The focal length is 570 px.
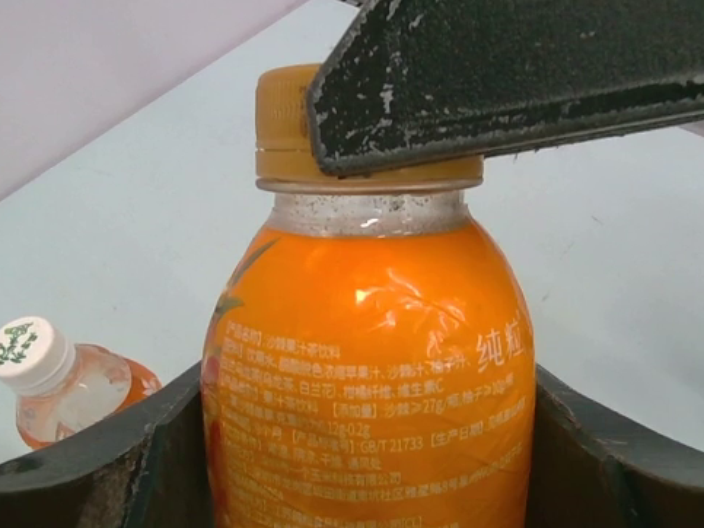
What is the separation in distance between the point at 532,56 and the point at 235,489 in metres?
0.063

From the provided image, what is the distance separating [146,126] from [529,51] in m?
0.703

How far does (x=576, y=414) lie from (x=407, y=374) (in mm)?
34

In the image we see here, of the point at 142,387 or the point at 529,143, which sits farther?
the point at 142,387

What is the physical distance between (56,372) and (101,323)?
301 millimetres

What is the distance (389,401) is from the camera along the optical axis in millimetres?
83

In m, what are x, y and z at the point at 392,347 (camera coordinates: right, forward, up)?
(0.006, 0.084, -0.012)

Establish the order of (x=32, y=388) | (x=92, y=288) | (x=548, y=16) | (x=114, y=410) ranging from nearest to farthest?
(x=548, y=16)
(x=32, y=388)
(x=114, y=410)
(x=92, y=288)

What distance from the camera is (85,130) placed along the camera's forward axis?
69.9 cm

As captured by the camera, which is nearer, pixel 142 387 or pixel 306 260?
pixel 306 260

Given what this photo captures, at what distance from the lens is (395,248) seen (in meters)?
0.092

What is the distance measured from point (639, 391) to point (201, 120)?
1.829 ft

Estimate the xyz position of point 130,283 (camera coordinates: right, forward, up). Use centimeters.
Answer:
(-21.0, 54.9, -1.9)

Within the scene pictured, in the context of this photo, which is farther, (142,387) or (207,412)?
(142,387)

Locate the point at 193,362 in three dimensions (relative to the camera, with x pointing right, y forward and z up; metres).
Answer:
(-0.134, 0.484, -0.084)

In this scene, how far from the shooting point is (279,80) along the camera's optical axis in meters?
0.093

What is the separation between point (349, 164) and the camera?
0.083m

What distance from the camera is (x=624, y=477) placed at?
0.032 meters

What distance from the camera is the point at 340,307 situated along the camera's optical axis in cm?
8.6

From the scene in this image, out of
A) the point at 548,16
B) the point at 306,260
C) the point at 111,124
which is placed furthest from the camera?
the point at 111,124

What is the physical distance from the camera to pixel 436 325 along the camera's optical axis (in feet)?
0.283

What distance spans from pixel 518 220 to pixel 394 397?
1.567 feet

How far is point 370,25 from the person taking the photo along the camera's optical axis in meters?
0.077
